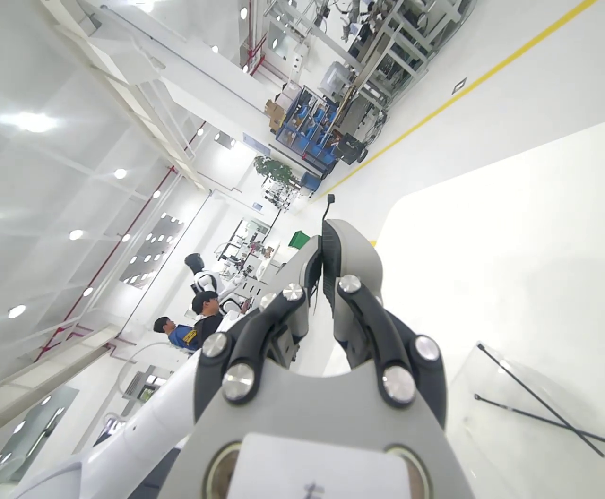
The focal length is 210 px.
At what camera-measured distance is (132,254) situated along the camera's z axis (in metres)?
5.39

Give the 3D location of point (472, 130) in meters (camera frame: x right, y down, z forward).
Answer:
(1.091, -0.741, 1.512)

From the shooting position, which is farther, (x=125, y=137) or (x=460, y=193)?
(x=125, y=137)

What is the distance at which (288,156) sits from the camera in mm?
4448

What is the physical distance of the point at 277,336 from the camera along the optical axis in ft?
0.25

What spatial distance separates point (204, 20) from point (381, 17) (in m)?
3.48

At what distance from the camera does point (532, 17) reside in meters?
1.49

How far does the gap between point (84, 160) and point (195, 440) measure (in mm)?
5877

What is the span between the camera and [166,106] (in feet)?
14.61

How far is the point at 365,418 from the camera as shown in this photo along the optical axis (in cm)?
5.3

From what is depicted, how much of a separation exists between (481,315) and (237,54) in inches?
277.05

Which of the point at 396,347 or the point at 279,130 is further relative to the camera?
the point at 279,130

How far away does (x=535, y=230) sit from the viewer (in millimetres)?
252

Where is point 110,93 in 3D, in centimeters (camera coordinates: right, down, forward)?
(-379.2, -252.6, 379.5)

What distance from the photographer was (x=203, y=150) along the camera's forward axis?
6.00m

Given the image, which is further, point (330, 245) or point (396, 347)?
point (330, 245)

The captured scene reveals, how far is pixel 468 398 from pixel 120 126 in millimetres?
6232
